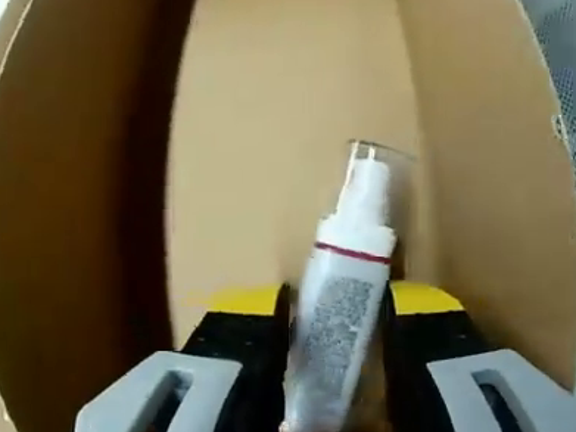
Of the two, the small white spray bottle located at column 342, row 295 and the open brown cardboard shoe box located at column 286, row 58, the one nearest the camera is the small white spray bottle.
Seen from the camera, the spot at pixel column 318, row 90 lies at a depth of 14 centimetres.
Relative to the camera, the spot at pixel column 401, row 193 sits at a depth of 13 centimetres.
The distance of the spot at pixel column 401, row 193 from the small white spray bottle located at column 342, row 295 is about 5 centimetres.
